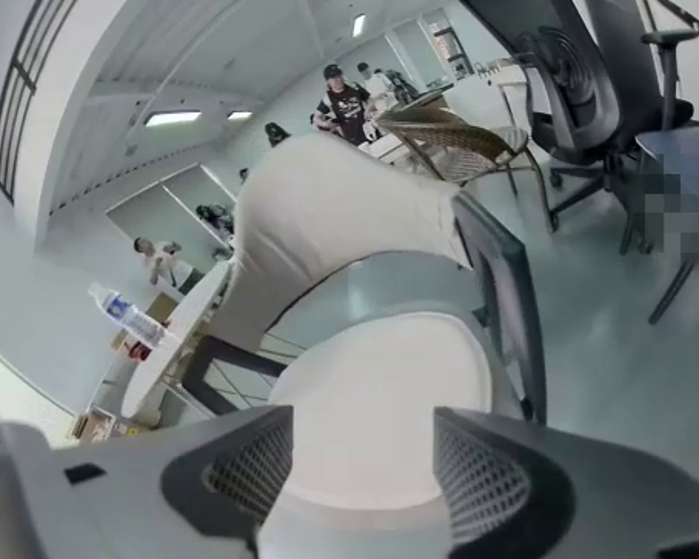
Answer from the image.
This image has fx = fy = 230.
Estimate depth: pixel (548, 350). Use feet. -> 1.8
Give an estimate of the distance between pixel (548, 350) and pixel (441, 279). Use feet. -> 1.8
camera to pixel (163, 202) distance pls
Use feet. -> 11.5
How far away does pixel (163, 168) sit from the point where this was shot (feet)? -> 12.0
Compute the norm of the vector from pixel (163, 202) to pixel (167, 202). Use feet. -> 0.2
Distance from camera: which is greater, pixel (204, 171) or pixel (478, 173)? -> pixel (204, 171)
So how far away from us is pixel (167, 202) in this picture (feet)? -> 11.7
